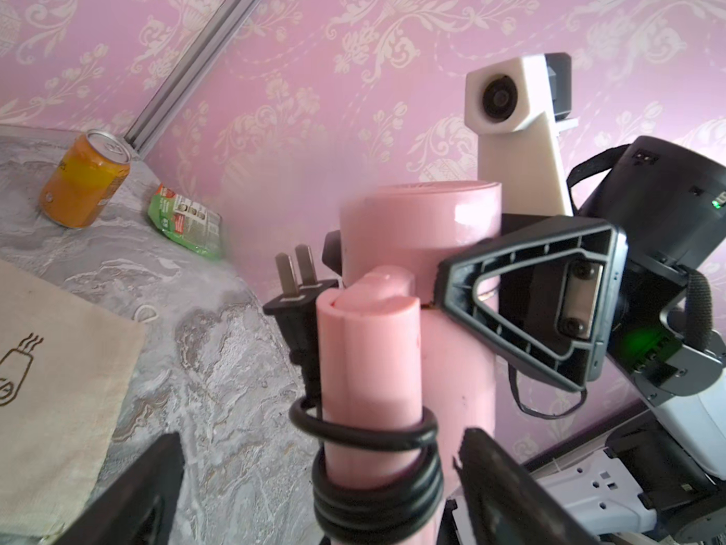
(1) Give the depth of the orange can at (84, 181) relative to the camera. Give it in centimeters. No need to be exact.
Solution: 42
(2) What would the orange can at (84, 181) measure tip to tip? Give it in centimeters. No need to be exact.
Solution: 12
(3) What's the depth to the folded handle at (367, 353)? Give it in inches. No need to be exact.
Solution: 4
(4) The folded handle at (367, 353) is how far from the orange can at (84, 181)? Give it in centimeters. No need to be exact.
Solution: 45
